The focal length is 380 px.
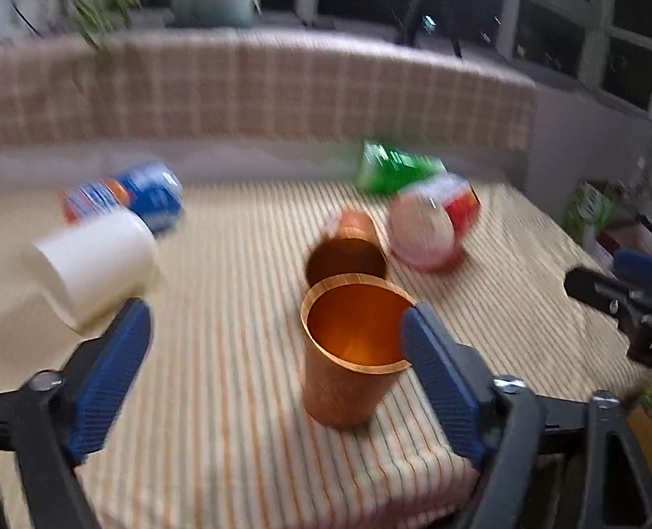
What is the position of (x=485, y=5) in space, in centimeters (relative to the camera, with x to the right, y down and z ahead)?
(72.0, -103.0, 119.9)

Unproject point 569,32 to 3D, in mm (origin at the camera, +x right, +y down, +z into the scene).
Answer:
(1312, -1085, 1346)

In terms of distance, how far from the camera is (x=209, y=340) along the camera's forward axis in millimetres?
282

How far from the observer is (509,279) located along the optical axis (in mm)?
405

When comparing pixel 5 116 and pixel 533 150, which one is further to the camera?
pixel 533 150

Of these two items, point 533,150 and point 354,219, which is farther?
point 533,150

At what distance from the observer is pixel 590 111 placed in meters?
0.64

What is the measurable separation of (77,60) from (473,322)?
0.53 meters

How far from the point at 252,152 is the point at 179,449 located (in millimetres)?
397

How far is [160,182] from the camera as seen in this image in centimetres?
35.1

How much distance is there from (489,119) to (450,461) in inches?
21.48

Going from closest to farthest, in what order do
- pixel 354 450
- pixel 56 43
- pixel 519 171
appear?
1. pixel 354 450
2. pixel 56 43
3. pixel 519 171

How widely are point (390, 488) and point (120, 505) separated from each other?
162 millimetres

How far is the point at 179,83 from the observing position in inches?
15.67

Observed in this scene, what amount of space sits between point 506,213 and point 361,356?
0.38 meters

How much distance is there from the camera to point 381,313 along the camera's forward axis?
0.25 m

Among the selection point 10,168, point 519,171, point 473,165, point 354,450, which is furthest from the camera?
point 519,171

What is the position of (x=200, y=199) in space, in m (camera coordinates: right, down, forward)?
(-0.157, -0.080, 0.449)

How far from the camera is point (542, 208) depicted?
0.79m

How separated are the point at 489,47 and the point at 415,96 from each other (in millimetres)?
1217

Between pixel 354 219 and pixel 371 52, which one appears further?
pixel 371 52

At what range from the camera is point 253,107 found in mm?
448

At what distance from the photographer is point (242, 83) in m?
0.42
